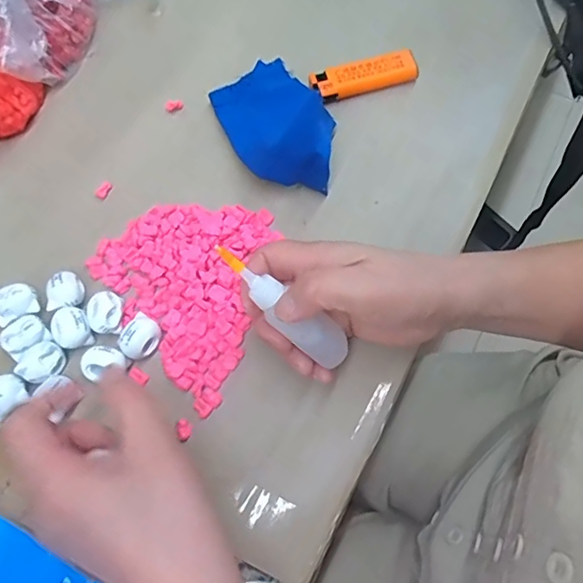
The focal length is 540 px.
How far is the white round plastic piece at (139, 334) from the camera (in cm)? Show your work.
Edges: (156, 322), (125, 356)
Actual size ≈ 2.8 cm
Size in pixels = √((156 − 125)² + (356 − 322)²) = 46 px
Distance = focal length × actual size ÷ size in pixels = 540 × 2.8 ÷ 46 = 32.9 cm
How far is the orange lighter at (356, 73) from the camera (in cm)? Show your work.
Edges: (312, 87), (416, 62)
Actual size ≈ 8.0 cm
Size in pixels = √((416 − 312)² + (87 − 62)²) = 107 px
Distance = focal length × actual size ÷ size in pixels = 540 × 8.0 ÷ 107 = 40.4 cm
